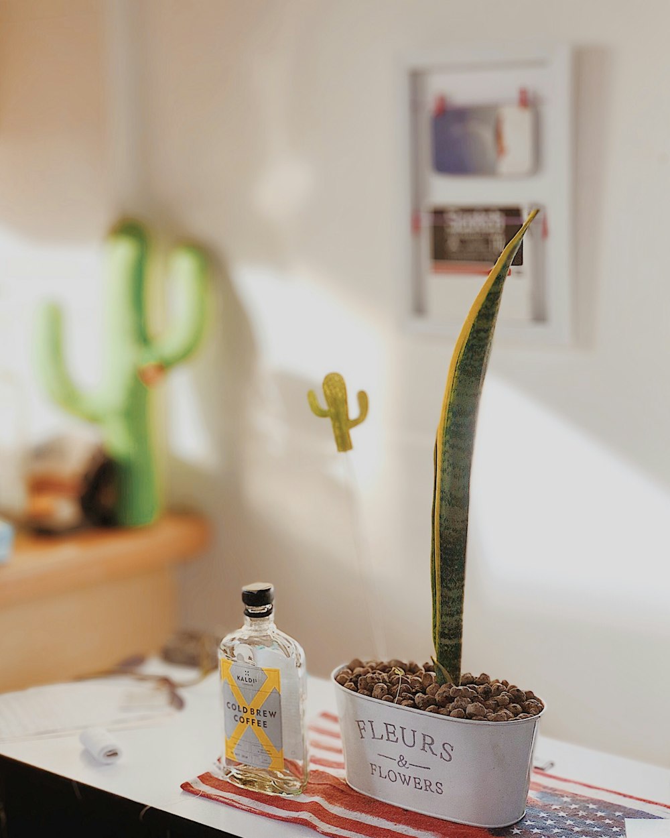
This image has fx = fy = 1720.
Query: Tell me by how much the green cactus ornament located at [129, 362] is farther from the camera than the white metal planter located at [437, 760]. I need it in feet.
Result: The gap is 1.4 ft.
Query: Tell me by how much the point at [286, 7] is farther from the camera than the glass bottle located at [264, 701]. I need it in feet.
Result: The gap is 1.0 ft.
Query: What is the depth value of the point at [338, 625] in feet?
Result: Close to 5.4 ft.
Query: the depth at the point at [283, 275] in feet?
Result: I'd say 5.3 ft.
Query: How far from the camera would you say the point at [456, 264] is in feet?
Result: Looks like 4.9 ft.
